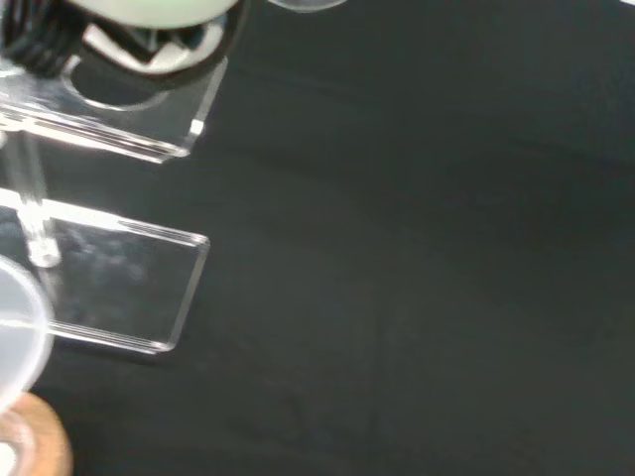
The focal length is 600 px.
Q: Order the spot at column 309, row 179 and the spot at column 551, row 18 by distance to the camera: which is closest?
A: The spot at column 309, row 179
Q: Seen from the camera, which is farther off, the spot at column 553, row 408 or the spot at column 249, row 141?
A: The spot at column 249, row 141
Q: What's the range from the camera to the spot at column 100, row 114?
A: Approx. 0.517 metres
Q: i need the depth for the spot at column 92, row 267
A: Approx. 0.434 metres
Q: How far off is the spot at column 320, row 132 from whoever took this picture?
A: Approx. 0.558 metres
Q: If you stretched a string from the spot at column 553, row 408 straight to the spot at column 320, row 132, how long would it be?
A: Approx. 0.300 metres
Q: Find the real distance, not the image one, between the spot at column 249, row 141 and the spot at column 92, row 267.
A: Approx. 0.177 metres
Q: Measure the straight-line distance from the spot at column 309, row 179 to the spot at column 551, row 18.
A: Approx. 0.427 metres
